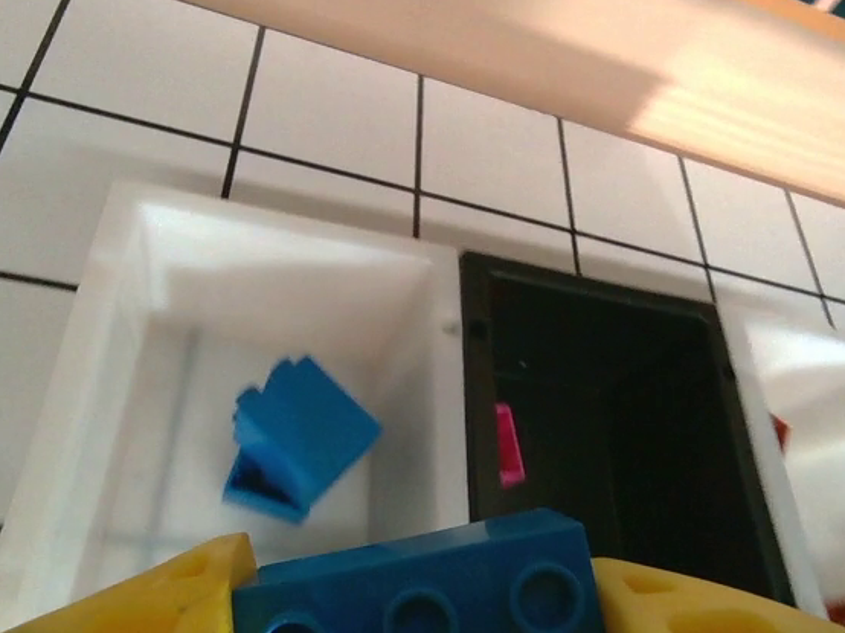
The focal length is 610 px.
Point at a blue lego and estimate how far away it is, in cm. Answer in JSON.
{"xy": [301, 427], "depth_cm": 19.9}
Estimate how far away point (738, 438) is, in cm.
23.0
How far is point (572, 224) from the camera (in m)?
0.37
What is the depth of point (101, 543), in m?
0.21
